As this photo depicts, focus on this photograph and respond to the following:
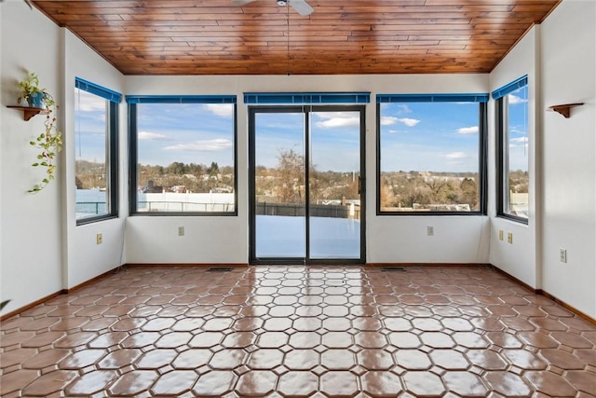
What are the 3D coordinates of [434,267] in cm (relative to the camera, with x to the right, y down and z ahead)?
(169, 85, 453)

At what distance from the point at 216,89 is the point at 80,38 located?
1494 millimetres

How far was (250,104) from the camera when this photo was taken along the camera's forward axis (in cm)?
460

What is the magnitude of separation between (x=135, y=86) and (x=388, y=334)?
13.4 ft

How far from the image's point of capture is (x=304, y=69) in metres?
4.45

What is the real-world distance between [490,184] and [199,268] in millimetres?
3739

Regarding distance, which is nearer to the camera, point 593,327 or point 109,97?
point 593,327

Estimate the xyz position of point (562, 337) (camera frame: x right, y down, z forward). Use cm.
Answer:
(184, 97, 255)

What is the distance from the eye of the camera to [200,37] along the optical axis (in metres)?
3.81

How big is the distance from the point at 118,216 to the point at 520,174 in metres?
4.66

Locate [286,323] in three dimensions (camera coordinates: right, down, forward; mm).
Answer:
(-89, 955, 2803)

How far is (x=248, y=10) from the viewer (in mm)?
3383

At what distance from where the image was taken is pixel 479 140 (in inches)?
183

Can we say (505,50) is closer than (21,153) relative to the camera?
No

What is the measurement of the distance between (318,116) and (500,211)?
97.9 inches

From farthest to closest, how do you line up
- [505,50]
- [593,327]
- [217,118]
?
1. [217,118]
2. [505,50]
3. [593,327]

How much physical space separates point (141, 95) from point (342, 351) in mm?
3896

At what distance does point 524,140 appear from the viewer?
3.84m

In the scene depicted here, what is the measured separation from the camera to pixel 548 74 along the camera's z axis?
11.1 ft

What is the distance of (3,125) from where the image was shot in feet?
9.41

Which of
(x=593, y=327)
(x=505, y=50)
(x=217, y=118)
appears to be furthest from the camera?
(x=217, y=118)

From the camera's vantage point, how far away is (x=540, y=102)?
348 cm
